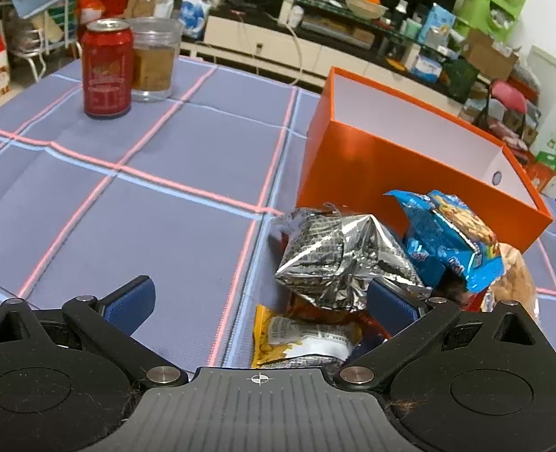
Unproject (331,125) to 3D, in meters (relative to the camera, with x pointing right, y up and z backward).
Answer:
(0.044, 0.082, -0.260)

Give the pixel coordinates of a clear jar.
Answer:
[154, 60]

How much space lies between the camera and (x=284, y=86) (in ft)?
1.769

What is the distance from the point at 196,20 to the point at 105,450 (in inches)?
68.57

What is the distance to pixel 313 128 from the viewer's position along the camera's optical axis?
380mm

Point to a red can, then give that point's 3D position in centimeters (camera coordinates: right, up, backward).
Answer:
(108, 69), at (-19.2, 17.5, -30.5)

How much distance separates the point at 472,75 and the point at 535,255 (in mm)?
1309

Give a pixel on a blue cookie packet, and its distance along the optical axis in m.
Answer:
(451,238), 0.192 m

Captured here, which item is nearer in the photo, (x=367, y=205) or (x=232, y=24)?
(x=367, y=205)

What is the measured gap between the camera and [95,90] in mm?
317

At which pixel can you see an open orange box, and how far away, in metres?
(367,164), 0.277 metres

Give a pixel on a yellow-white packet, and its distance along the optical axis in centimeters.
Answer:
(301, 342), 20.1 centimeters

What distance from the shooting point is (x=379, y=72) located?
4.658 ft

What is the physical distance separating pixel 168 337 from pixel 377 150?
22.0 centimetres

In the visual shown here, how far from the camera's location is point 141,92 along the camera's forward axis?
0.386 m

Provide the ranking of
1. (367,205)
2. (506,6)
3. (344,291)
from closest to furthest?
(344,291) → (367,205) → (506,6)

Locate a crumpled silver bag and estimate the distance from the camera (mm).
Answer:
(340,260), 183 mm

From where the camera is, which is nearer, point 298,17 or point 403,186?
point 403,186

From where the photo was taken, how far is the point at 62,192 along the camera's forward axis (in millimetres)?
258

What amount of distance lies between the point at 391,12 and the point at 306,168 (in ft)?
5.203

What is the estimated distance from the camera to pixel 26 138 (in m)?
0.289

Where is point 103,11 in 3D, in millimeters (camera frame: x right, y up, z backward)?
(-908, 1102, -1259)

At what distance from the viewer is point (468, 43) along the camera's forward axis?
1401mm
